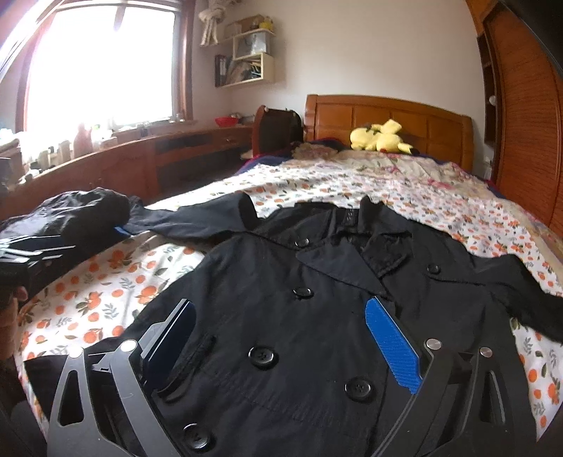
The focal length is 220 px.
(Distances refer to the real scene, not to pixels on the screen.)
Can you estimate how far the spot at (x=238, y=347) is from the spot at (x=156, y=369)? Round it.
0.14 metres
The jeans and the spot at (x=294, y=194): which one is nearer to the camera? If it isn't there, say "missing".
missing
What depth would a depth sensor at the camera report for the spot at (x=216, y=334)? Round it.
0.20 metres
Do you see a black coat anywhere?
yes
Distance of the headboard from the lens? Round it. If it isn't there, say "missing".
1.39 metres
What's the distance to the button seen at (x=262, y=355) from the camera position? Round it. If it isn't there, say "missing".
0.18 metres
